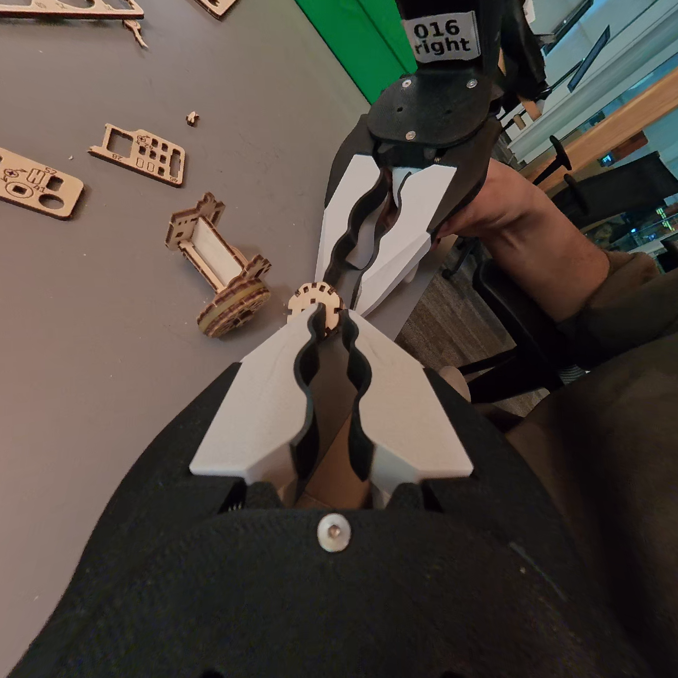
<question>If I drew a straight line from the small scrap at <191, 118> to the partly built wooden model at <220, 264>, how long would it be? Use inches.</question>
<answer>4.7 inches.</answer>
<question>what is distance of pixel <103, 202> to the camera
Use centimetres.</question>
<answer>13.0 centimetres.</answer>
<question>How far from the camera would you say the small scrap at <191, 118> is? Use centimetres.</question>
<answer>17.3 centimetres.</answer>
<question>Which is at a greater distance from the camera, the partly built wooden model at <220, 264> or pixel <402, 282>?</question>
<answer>Pixel <402, 282>.</answer>
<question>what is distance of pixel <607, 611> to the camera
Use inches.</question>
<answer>5.4 inches.</answer>
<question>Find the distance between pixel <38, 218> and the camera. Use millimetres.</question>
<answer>113 millimetres.</answer>
